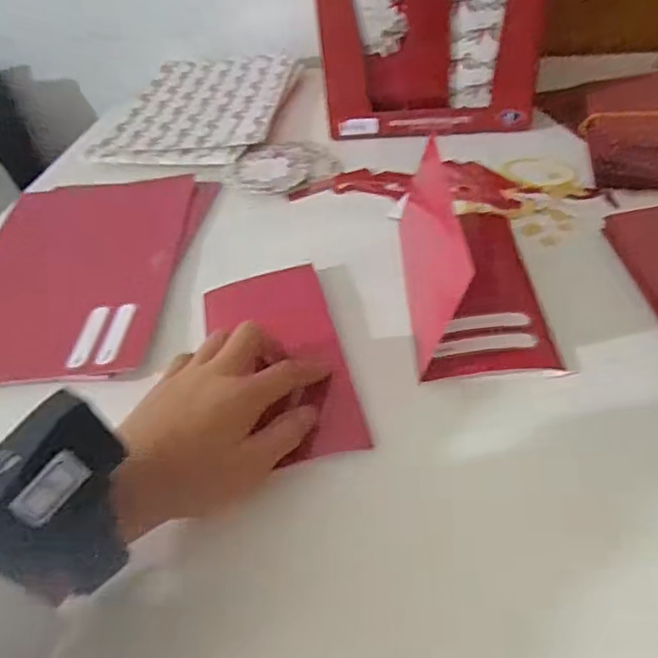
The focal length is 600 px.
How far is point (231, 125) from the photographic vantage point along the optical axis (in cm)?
63.9

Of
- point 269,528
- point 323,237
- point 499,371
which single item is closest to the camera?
point 269,528

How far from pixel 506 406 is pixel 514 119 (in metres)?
0.361

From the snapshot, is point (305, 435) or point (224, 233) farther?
point (224, 233)

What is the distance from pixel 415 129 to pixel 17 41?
2.143 ft

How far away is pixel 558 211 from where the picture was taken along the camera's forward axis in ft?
1.578

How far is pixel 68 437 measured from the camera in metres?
0.222

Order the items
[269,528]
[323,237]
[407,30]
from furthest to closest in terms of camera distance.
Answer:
1. [407,30]
2. [323,237]
3. [269,528]

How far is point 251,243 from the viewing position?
19.27 inches

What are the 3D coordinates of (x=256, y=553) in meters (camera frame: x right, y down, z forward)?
(-0.036, 0.110, 0.297)

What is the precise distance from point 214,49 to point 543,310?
3.156ft

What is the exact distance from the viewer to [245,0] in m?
1.137

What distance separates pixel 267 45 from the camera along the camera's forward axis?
1.178 m

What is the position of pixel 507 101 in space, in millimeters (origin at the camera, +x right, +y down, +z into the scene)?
(172, -220, 583)

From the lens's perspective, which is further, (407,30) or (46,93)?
(46,93)

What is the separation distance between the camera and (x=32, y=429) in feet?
0.711

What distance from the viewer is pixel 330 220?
1.670 feet

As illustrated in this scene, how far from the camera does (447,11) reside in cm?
53.9

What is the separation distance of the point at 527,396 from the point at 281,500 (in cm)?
15.0

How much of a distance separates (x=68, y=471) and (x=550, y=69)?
73.3 cm

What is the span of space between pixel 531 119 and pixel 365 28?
18.5cm

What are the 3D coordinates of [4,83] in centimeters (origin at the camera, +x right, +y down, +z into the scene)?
(-45.3, -34.3, 84.4)
